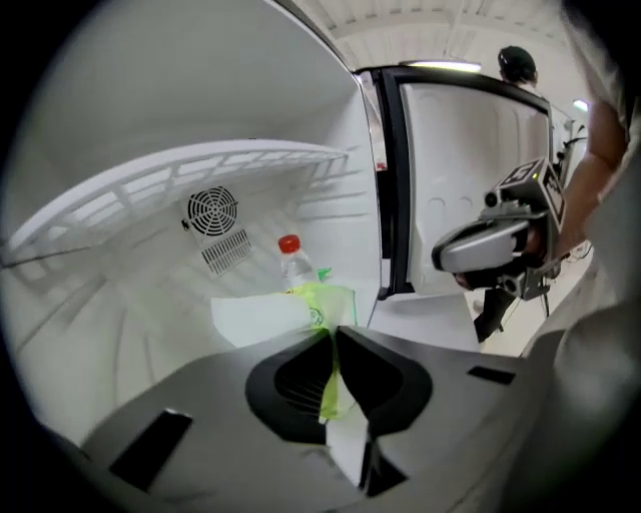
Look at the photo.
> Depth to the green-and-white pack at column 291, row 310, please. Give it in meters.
0.101 meters
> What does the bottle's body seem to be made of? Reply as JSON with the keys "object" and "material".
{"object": "bottle", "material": "plastic"}
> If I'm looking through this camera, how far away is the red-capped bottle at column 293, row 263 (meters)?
0.228 meters
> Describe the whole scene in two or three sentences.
A gripper with dark fingers reaches into a white, fridge-like compartment and holds something thin in green and white. A bottle stands behind it, below a slatted shelf and near a round vent. On the right, the door is open, an arm holds another gripper-like device, and a person in a dark cap is in the background.
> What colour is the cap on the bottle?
The cap is red.
